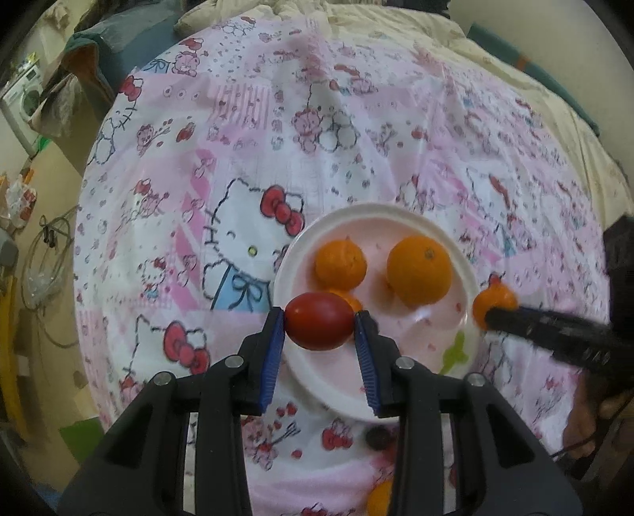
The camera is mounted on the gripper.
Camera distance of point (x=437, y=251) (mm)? Approximately 187mm.
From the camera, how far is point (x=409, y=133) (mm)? 291mm.
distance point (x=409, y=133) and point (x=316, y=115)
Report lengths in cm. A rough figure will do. The distance is about 13cm.
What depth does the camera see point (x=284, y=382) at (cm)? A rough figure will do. 17cm or so.
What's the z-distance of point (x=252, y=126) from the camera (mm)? Depth: 269mm.
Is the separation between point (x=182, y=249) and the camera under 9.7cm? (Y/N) N
